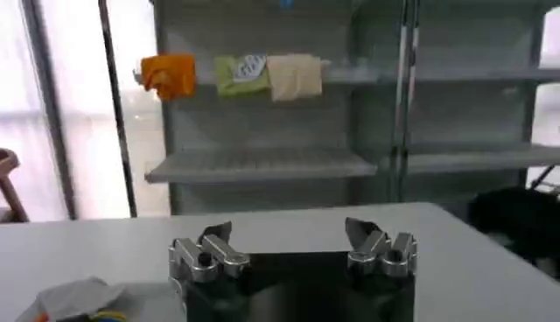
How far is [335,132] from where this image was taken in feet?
4.892

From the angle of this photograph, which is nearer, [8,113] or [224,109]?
[224,109]

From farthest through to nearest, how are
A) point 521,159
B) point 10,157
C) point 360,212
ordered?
1. point 10,157
2. point 521,159
3. point 360,212

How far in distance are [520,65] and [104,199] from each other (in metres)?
2.438

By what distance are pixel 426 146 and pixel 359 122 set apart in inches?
15.37

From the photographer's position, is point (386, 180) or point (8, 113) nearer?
point (386, 180)

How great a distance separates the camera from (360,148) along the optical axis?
1415mm

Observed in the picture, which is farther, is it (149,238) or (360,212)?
(360,212)

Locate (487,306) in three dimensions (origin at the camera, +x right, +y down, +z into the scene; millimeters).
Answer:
(231, 158, 324)

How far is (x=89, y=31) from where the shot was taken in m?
1.506

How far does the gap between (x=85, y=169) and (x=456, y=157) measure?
198.5 cm

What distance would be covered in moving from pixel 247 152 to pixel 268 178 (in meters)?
0.316

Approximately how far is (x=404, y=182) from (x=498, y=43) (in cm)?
102.4

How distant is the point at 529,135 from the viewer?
1.571 m

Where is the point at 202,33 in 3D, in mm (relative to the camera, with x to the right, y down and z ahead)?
(-383, -627, 1362)

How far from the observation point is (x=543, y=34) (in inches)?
58.74

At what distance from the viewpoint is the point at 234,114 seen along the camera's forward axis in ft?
4.705

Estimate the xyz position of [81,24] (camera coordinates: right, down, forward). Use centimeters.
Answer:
(-105.5, -74.3, 149.8)

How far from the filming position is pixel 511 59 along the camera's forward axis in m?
1.489

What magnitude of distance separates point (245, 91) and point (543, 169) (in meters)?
1.801

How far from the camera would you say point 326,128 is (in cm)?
148.3

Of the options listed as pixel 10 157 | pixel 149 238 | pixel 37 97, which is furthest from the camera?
pixel 37 97

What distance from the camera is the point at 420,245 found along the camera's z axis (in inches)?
17.92
